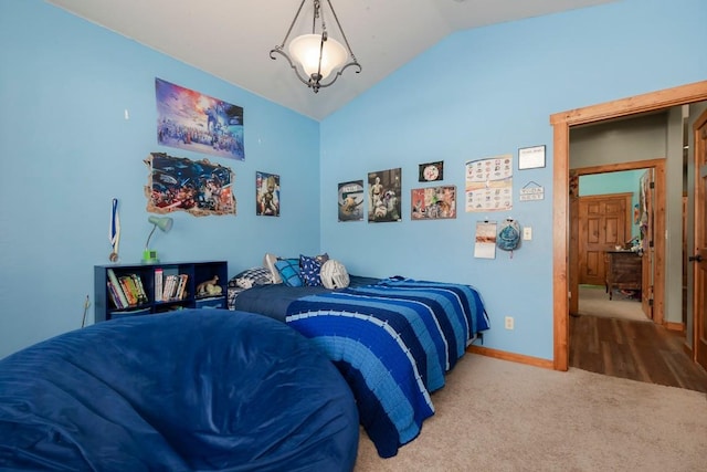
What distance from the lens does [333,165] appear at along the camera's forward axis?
434cm

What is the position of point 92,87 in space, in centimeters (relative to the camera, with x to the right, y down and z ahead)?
(-209, -119, 250)

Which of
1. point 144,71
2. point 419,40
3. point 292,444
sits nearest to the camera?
point 292,444

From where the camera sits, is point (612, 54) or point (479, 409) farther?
point (612, 54)

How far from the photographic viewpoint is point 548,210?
108 inches

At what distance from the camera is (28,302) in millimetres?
2221

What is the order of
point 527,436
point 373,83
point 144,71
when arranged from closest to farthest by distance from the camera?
point 527,436
point 144,71
point 373,83

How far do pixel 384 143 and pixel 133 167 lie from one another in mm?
2610

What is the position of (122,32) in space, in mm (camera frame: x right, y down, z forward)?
(-1946, -1709, 2621)

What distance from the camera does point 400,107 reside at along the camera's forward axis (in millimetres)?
3691

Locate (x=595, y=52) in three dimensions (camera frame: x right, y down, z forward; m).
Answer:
(2.01, -1.52, 2.58)

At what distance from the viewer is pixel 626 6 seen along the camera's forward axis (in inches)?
96.9

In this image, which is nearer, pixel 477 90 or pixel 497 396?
pixel 497 396

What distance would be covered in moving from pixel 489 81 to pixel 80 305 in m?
4.09

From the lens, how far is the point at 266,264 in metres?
3.60

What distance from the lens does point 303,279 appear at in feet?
11.0

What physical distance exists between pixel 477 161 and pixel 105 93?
3.36m

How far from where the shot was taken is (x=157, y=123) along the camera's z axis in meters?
2.85

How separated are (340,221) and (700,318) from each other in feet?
11.8

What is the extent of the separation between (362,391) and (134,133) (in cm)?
281

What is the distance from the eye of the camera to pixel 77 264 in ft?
7.95

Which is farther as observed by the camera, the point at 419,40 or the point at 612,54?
the point at 419,40

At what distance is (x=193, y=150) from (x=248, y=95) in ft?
3.23
